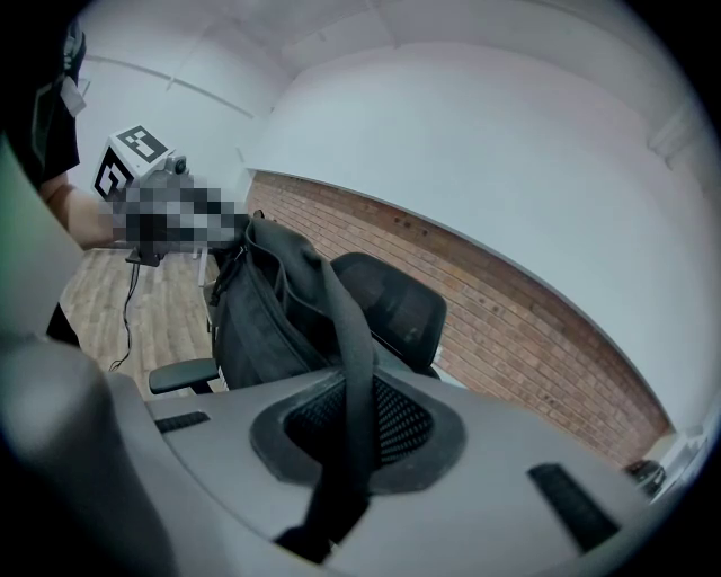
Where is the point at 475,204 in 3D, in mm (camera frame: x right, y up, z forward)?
(502, 361, 633)

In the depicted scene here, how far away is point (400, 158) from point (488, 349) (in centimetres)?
111.1

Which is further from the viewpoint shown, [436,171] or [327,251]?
[327,251]

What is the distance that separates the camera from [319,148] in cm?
108.4

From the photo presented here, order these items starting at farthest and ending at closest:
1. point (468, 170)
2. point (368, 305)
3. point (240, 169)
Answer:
point (240, 169) > point (468, 170) > point (368, 305)

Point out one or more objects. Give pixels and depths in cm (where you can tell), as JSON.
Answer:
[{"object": "bag", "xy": [254, 322]}, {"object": "chair", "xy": [400, 310], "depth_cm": 37.1}]

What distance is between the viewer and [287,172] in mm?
1278

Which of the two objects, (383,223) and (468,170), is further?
(383,223)

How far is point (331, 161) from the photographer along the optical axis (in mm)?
1025

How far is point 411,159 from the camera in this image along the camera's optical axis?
76.0cm

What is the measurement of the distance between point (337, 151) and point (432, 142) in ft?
2.107

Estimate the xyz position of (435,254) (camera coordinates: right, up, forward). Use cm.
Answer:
(38.6, 16.9, 85.8)

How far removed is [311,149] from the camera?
1126mm

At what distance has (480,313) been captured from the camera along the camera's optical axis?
2.466 feet

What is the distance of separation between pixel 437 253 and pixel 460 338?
0.468 metres

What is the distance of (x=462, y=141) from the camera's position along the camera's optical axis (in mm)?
622

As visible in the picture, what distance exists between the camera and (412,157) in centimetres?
75.5

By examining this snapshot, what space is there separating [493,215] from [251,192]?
265.8 cm
